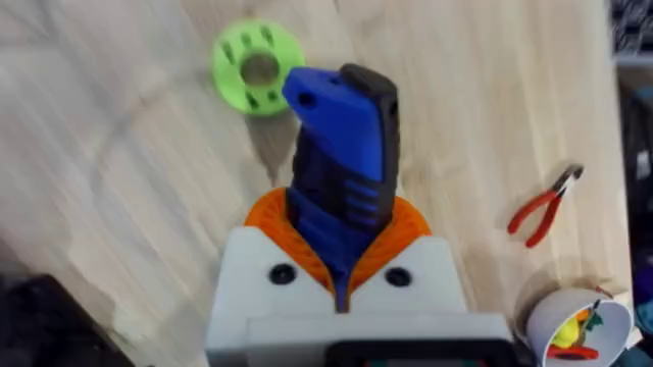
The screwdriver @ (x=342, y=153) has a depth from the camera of 15.8 cm.
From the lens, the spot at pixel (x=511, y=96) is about 45.8 cm away.
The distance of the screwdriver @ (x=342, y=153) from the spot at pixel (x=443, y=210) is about 35.7 cm.
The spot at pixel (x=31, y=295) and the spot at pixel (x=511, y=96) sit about 56.9 cm from each other.
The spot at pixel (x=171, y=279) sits 41.8 cm from the camera.
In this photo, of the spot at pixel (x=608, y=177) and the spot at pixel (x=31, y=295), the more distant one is the spot at pixel (x=608, y=177).
